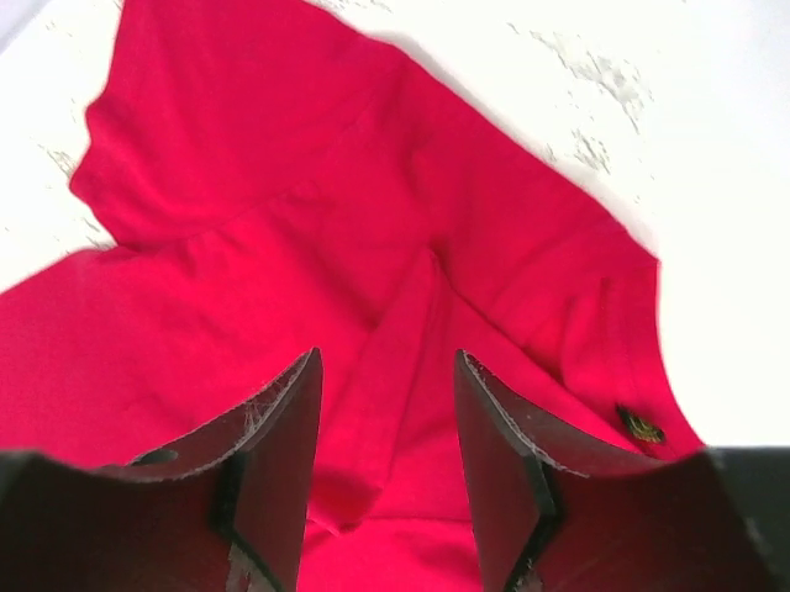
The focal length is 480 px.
the small dark neck label seen at column 642, row 428 left/right of gripper:
Right
depth reading for the small dark neck label seen at column 642, row 428:
217 millimetres
